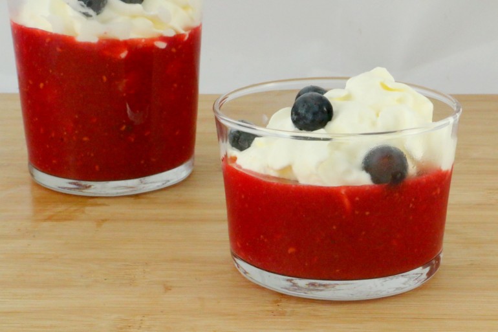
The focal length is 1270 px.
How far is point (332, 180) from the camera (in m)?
0.421
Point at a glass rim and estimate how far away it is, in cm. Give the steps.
Pixel: (329, 136)
Endpoints: (213, 109), (459, 117)
Size in pixels = sqrt((459 - 213)^2 + (117 - 109)^2) = 246 px
True size ≈ 8.7 cm
Depth = focal length * true size / size in pixels = 1270 * 8.7 / 246 = 44.9 cm
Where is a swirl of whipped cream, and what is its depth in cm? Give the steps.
Pixel: (354, 118)
Endpoints: (237, 160), (449, 125)
Size in pixels = sqrt((449 - 237)^2 + (160 - 125)^2) = 215 px
True size ≈ 7.3 cm
Depth = focal length * true size / size in pixels = 1270 * 7.3 / 215 = 43.1 cm
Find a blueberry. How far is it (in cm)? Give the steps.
Pixel: (385, 165)
Endpoints: (363, 159), (407, 170)
Size in pixels = sqrt((407 - 363)^2 + (170 - 159)^2) = 45 px
True size ≈ 1.5 cm
Depth = focal length * true size / size in pixels = 1270 * 1.5 / 45 = 42.3 cm
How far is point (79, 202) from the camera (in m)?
0.552
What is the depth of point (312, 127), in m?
0.432
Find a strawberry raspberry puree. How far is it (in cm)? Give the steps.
Pixel: (335, 224)
Endpoints: (228, 222), (443, 226)
Size in pixels = sqrt((443 - 228)^2 + (226 - 222)^2) = 215 px
True size ≈ 7.3 cm
Depth = focal length * true size / size in pixels = 1270 * 7.3 / 215 = 43.1 cm
